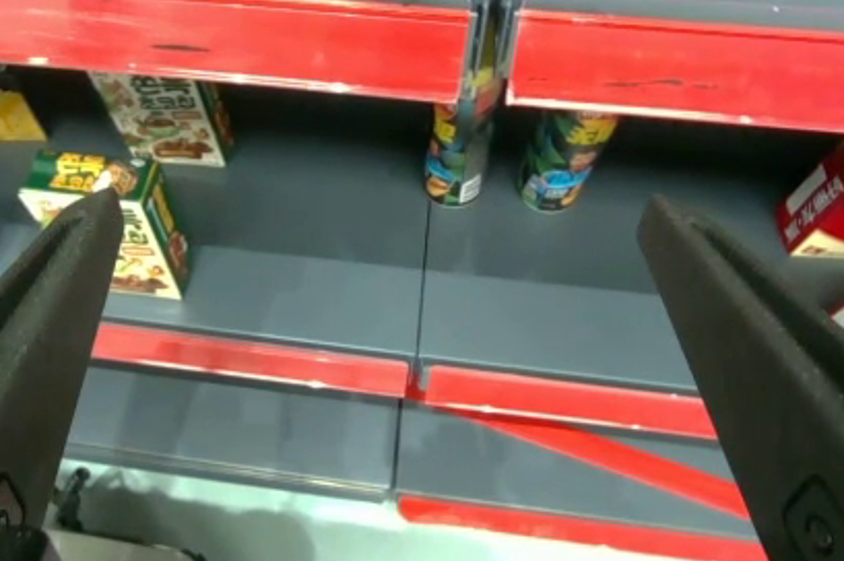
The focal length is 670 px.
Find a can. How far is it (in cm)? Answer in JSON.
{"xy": [572, 135], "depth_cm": 58.7}
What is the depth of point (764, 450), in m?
0.092
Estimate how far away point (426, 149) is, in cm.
71.4
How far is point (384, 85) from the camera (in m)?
0.304
